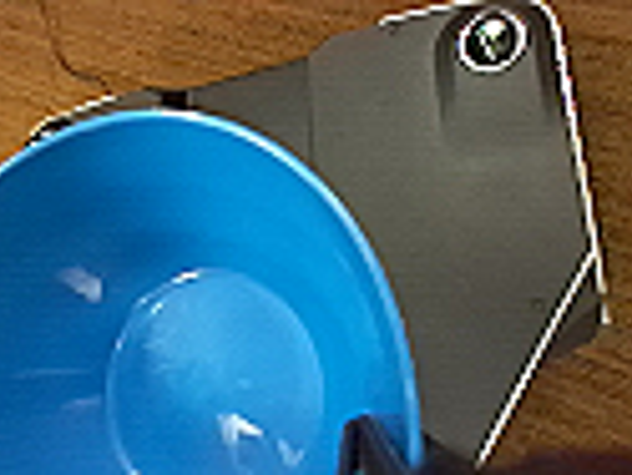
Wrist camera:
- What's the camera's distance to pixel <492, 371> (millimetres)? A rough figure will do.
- From the lens, pixel <492, 371> is about 362 mm away.
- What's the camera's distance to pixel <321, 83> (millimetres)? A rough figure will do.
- From the lens, pixel <321, 83> is about 467 mm away.
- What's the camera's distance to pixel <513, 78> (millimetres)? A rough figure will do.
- From the lens, pixel <513, 78> is about 402 mm away.
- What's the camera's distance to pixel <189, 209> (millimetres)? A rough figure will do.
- From the lens, pixel <189, 209> is about 171 mm away.
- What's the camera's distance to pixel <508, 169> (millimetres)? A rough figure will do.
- From the lens, pixel <508, 169> is about 395 mm away.
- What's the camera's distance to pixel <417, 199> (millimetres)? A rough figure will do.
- From the lens, pixel <417, 199> is about 416 mm away.
